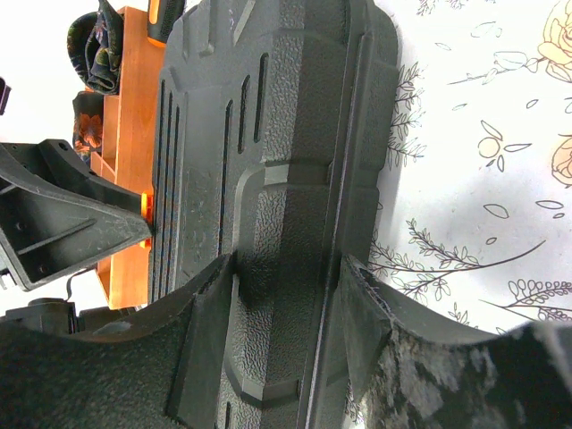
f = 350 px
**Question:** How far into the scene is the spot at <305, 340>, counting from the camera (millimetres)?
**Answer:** approx. 139 mm

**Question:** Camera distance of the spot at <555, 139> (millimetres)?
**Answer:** approx. 111 mm

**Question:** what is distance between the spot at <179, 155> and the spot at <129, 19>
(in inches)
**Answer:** approx. 9.4 in

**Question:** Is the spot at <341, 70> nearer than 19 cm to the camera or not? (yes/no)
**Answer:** yes

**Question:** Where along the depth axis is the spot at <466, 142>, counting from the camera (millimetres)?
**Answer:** approx. 133 mm

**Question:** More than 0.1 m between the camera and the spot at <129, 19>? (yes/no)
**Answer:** yes

